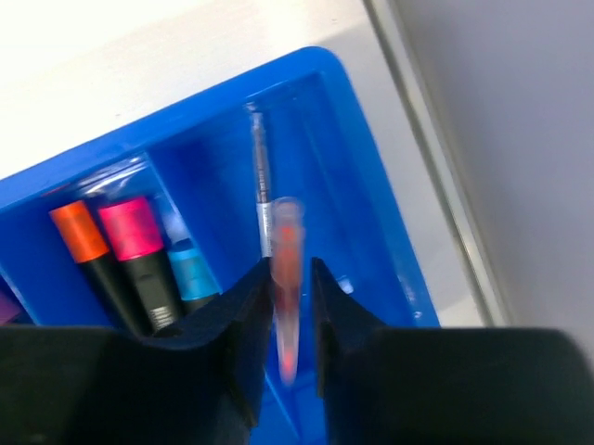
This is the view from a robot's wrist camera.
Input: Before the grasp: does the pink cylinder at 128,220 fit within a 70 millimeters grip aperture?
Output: Yep
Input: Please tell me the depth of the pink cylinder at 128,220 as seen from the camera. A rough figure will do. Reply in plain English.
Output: I'd say 204 millimeters.
